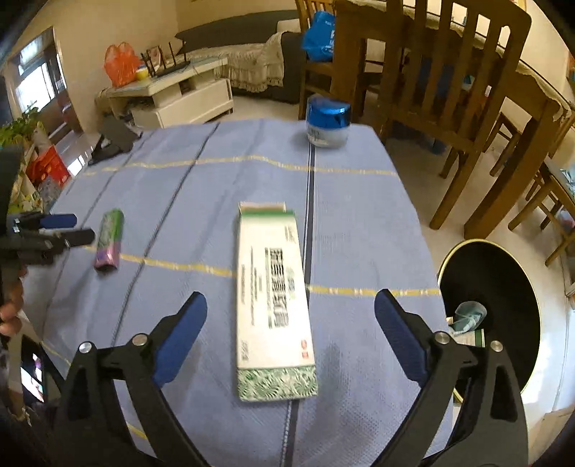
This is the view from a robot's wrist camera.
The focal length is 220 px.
Give the range difference of the spot at column 216, row 78 relative to the spot at column 168, row 394.
Answer: 111.0 centimetres
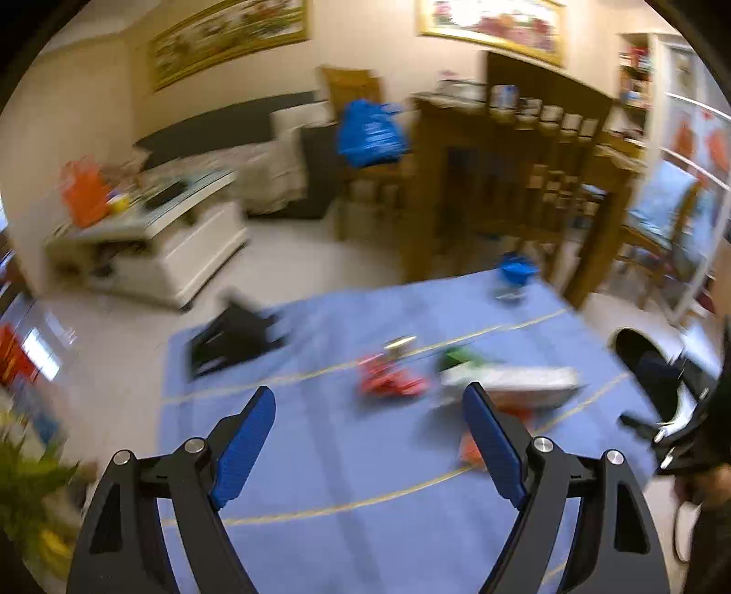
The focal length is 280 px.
Give the range difference of the spot at column 255, row 195 relative to the spot at column 460, row 481.
Answer: 126.5 centimetres
